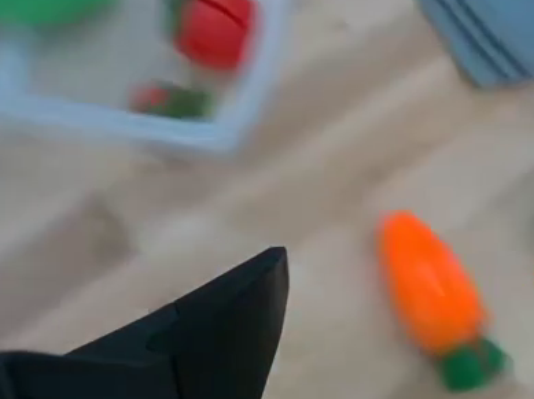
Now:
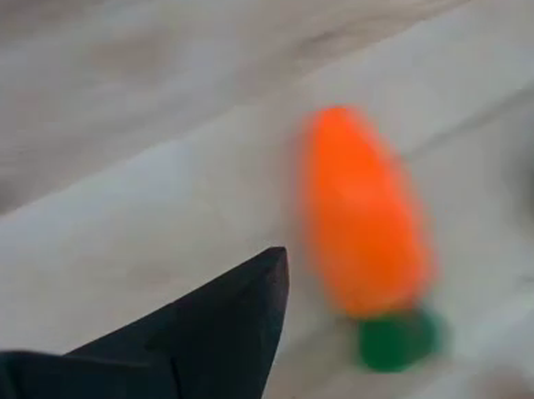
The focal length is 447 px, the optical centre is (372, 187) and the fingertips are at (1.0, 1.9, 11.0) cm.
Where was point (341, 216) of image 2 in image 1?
[413, 281]
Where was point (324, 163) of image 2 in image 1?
[396, 249]
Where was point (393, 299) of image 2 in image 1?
[459, 338]
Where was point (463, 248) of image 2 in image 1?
[504, 295]
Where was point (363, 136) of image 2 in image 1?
[417, 227]
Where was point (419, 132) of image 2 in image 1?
[454, 217]
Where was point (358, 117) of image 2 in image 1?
[412, 215]
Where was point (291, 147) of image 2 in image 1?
[369, 243]
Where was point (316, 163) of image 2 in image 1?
[390, 250]
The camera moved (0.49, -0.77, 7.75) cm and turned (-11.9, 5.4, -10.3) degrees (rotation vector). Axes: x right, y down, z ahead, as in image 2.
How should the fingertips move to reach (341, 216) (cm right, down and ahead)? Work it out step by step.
In image 1: (413, 281)
Lens distortion: small
With the camera's turn undone = (413, 281) rotated by (11.9, -5.4, 10.3) degrees = (362, 189)
Parallax in y = 189 - 216 = -27 px
Pixels from centre = 189 - 187 = 2 px
Depth = (focal length * move down - pixels from centre * move ahead) / parallax = (447 * (-0.77) - 2 * 7.75) / (-27) = (-344.19 - 15.5) / (-27) = -359.69 / (-27) = 13.3 cm
Right of the camera = (x - centre x) * depth / focal length = (341 - 372) * 13.3 / 447 = -0.9 cm
Down from the camera = (y - centre y) * depth / focal length = (216 - 187) * 13.3 / 447 = 0.9 cm
Offset = (right, down, depth) - fingertips = (-0.9, 0.9, 13.3) - (1.0, 1.9, 11.0) = (-1.9, -1.0, 2.3) cm
Is that point where the fingertips would close? no
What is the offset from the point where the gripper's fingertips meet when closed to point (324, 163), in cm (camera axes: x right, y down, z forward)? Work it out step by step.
In image 1: (396, 249)
Lens distortion: small
With the camera's turn undone = (396, 249) rotated by (11.9, -5.4, 10.3) degrees = (351, 156)
Parallax in x = 351 - 324 = 27 px
Pixels from centre = 351 - 372 = -21 px
Depth = (focal length * move right - pixels from centre * move ahead) / parallax = (447 * 0.49 - (-21) * 7.75) / 27 = (219.03 - (-162.75)) / 27 = 381.78 / 27 = 14.1 cm
Right of the camera = (x - centre x) * depth / focal length = (324 - 372) * 14.1 / 447 = -1.5 cm
Down from the camera = (y - centre y) * depth / focal length = (163 - 187) * 14.1 / 447 = -0.8 cm
Offset = (right, down, depth) - fingertips = (-1.5, -0.8, 14.1) - (1.0, 1.9, 11.0) = (-2.5, -2.7, 3.1) cm
Is that point where the fingertips would close? no
